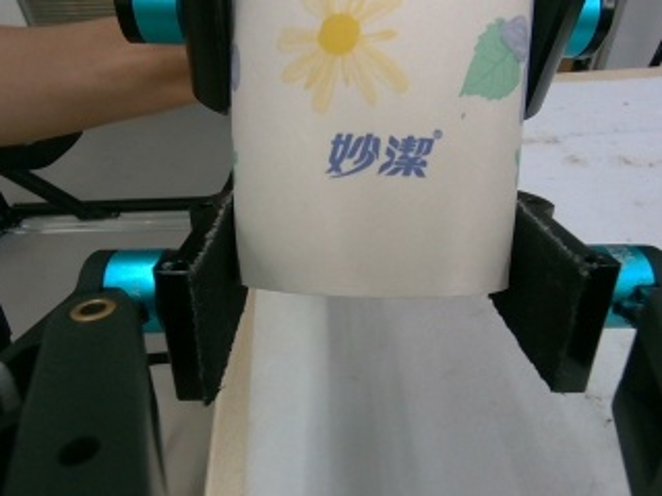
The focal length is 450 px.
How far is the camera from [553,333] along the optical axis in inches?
3.22

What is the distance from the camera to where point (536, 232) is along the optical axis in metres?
0.09

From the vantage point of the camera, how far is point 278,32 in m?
0.08

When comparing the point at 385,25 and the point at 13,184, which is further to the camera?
the point at 13,184

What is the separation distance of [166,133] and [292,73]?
2.03m

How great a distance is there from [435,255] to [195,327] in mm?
44

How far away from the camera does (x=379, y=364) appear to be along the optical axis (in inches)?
8.01

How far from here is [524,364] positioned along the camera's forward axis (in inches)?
7.87

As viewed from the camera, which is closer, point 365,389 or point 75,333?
point 75,333

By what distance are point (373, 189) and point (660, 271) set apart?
0.06m

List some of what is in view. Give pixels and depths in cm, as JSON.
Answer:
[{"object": "flower-printed cup", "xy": [373, 156], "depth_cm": 7.8}]

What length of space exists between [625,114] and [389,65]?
45.0 cm

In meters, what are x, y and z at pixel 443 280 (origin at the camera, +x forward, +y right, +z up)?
(0.082, 0.021, -0.006)

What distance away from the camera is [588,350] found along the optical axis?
0.08 metres

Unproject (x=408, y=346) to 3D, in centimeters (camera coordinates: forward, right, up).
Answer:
(21.2, 3.6, -4.6)

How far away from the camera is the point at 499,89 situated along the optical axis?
80 mm

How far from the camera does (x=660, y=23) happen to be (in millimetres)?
1679

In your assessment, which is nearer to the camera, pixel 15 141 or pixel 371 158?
pixel 371 158
